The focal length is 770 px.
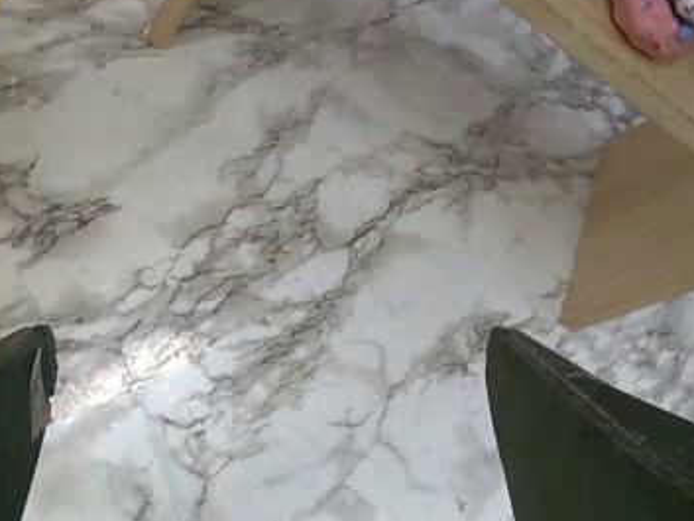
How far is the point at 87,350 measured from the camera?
440mm

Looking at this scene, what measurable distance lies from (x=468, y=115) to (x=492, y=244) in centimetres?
11.7

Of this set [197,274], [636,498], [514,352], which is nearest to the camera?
[636,498]

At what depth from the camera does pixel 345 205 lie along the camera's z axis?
56.5 cm

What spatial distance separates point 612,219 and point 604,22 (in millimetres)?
266

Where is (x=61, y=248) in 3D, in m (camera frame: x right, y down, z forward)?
(-0.171, -0.007, 0.451)

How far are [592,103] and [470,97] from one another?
153 millimetres

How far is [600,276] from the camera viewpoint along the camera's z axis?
2.040 feet

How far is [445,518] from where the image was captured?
0.522 m

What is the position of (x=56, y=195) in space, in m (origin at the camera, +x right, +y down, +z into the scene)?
(-0.178, -0.040, 0.460)

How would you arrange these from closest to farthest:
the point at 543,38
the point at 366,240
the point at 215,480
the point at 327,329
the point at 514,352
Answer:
the point at 514,352 < the point at 215,480 < the point at 327,329 < the point at 366,240 < the point at 543,38

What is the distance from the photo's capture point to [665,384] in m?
0.670

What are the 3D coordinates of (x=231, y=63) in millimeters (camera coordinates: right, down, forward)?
(-85, -144, 556)

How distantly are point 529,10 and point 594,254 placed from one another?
11.49 inches

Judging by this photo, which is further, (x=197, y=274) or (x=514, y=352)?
(x=197, y=274)

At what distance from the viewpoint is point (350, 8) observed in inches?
24.96

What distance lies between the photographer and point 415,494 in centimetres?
51.6

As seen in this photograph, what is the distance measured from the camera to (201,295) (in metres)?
0.486

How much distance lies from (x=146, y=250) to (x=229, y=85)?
5.71 inches

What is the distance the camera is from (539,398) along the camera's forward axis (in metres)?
0.119

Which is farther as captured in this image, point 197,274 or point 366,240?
point 366,240

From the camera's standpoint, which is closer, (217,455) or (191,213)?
(217,455)

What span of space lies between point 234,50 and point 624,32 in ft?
0.900
